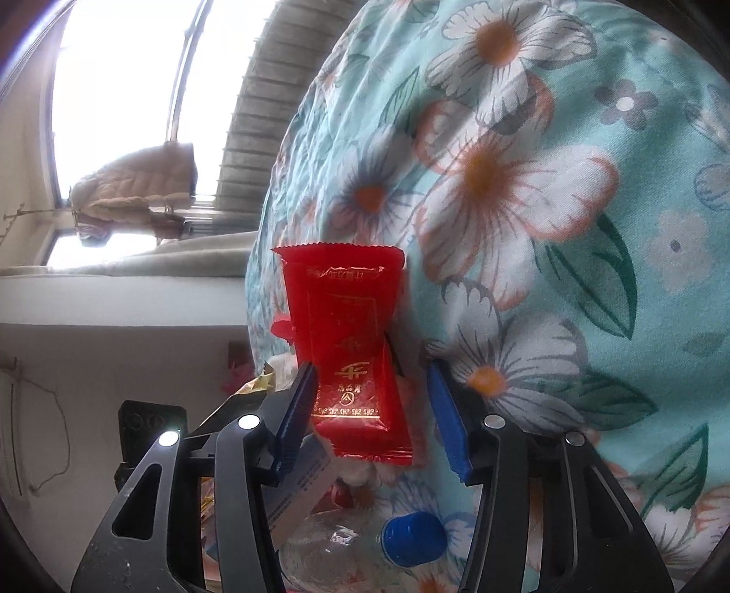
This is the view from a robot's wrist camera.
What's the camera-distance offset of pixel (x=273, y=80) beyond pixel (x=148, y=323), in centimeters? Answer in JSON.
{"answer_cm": 58}
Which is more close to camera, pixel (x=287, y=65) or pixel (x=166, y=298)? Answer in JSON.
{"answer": "pixel (x=166, y=298)"}
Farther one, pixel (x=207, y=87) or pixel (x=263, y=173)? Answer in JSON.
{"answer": "pixel (x=263, y=173)"}
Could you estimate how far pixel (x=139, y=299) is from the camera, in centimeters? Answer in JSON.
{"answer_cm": 92}
